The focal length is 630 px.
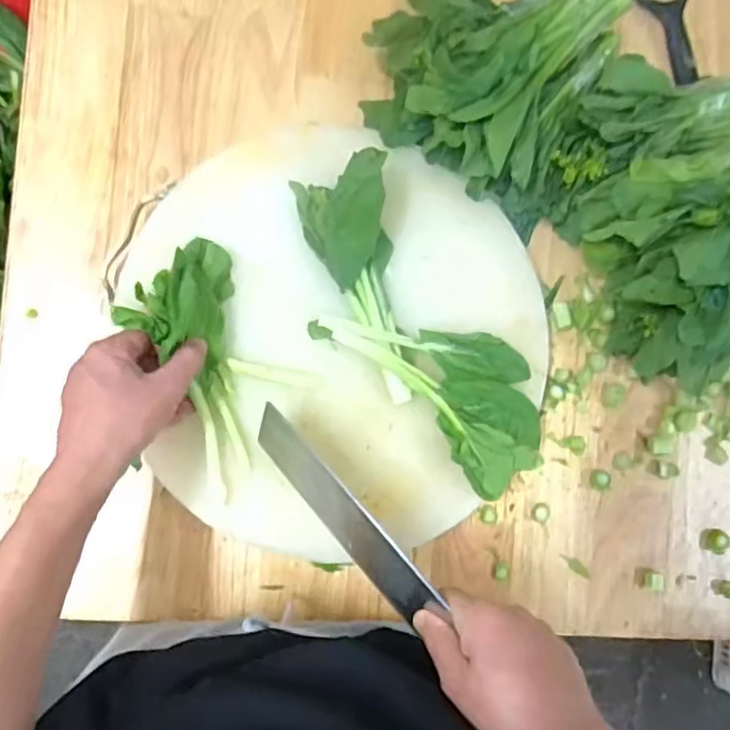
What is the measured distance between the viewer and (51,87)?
1.896 ft

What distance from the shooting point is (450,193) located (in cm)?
56.4

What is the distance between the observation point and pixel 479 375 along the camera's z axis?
54.5 centimetres

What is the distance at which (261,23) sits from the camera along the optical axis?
602 mm

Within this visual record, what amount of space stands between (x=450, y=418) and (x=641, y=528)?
0.788 ft

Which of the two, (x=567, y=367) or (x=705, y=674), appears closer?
(x=567, y=367)

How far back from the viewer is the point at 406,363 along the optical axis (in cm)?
53.4

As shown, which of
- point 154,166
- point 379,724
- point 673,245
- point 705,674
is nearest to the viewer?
point 379,724

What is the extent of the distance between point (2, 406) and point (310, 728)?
0.39m

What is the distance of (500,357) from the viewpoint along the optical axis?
0.55 meters

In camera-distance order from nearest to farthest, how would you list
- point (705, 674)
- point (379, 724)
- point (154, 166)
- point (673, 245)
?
point (379, 724), point (673, 245), point (154, 166), point (705, 674)

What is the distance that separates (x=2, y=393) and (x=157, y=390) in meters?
0.20

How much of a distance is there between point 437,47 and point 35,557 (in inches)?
18.53

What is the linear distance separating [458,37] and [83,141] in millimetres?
335

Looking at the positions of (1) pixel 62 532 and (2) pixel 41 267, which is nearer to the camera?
(1) pixel 62 532

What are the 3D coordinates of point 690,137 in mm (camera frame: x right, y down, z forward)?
(304, -212, 595)

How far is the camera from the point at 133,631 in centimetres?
52.4

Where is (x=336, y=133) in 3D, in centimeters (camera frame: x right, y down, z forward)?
(-2.4, -20.1, 56.3)

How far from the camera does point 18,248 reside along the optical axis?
22.18 inches

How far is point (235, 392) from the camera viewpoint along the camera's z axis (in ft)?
1.73

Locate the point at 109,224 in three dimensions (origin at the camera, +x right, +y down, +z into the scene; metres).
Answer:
(-0.226, -0.123, 0.571)

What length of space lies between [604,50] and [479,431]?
35.4cm

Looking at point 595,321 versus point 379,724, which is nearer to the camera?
point 379,724
